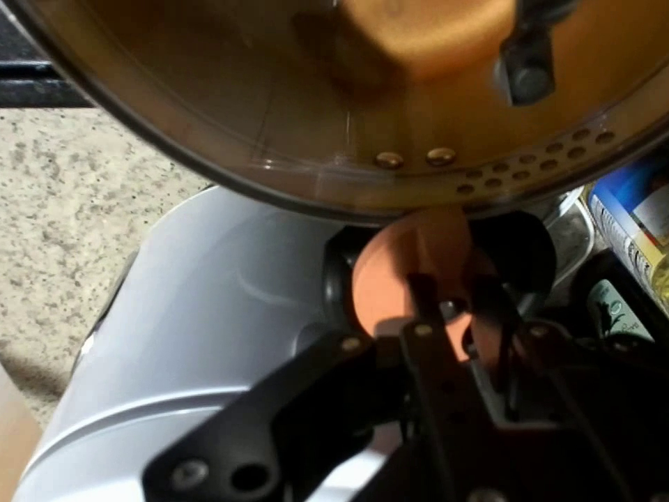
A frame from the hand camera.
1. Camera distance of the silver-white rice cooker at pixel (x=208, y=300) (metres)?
0.254
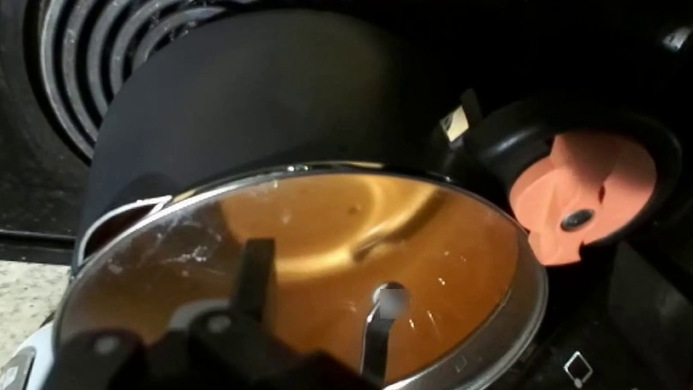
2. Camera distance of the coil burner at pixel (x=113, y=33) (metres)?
0.322
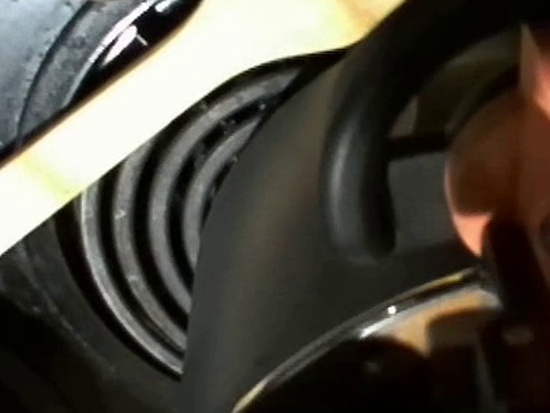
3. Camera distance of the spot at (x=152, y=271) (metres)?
0.359
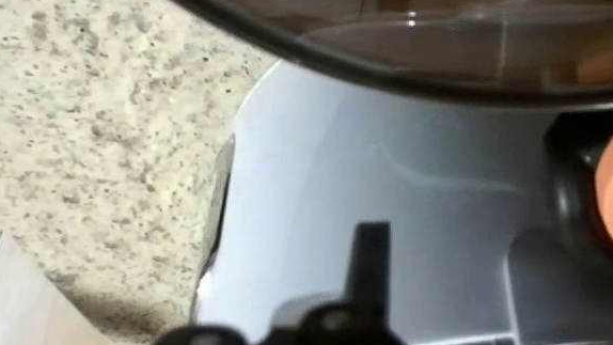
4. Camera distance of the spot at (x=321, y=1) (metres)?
0.149
